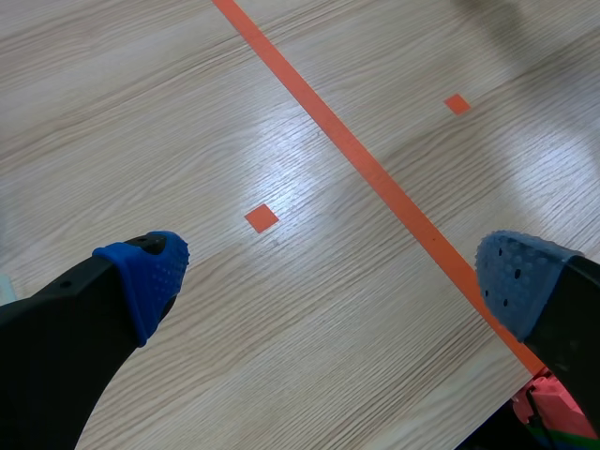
(1) What's the distance from my viewpoint to pixel (374,59)?
Solution: 0.353 m.
(2) Please tell me the depth of pixel (280,388) as seen from the camera.
Solution: 0.249 m.
(3) What is the depth value of pixel (308,140)?
Solution: 0.320 m.
(4) Need to know if pixel (336,215) is further from the camera than pixel (305,385).
Solution: Yes.
(5) Depth of pixel (34,63) from the viewer?
Solution: 0.347 m.
(6) How far is pixel (374,55) from me, looking through this camera?
Solution: 0.355 m.
(7) Please determine how far apart pixel (374,55) and pixel (374,59) are.
Solution: 0.005 m.
